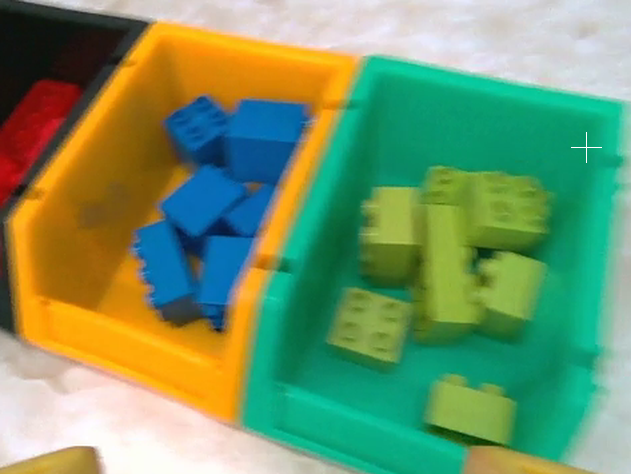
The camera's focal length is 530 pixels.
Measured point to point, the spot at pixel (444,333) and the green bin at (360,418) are 66 millimetres apart.
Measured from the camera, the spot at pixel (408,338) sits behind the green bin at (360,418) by 60 millimetres.
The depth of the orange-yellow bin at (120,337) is 233 millimetres.
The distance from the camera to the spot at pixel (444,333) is 248 millimetres.
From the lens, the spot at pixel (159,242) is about 269 millimetres away.
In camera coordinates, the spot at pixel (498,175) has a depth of 263 millimetres.
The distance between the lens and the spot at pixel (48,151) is 249 millimetres.
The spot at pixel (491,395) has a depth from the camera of 220 millimetres.
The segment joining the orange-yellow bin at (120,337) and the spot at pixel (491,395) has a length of 165 millimetres.
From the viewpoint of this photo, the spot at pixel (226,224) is 282 millimetres away.
